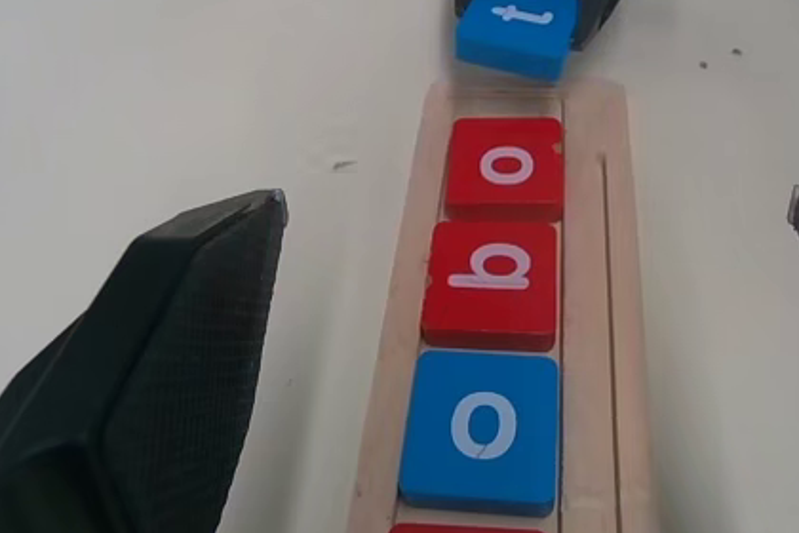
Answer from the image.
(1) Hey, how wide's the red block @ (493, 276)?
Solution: I'd estimate 0.03 metres.
